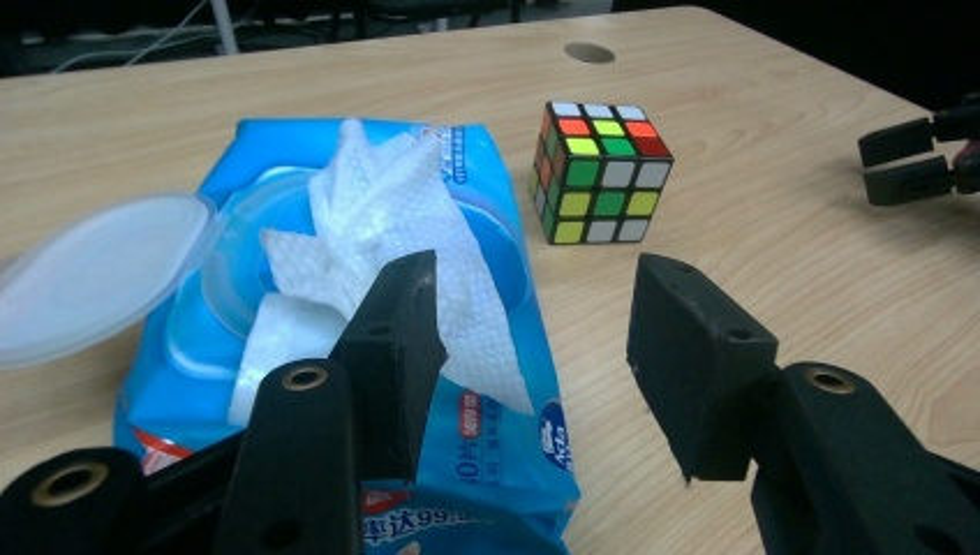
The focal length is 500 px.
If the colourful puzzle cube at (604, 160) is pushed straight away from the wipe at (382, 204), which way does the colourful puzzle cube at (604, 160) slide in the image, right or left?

right

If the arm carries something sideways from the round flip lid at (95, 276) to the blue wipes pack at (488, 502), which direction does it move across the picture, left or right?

right

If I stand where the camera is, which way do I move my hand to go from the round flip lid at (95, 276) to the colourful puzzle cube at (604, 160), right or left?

right

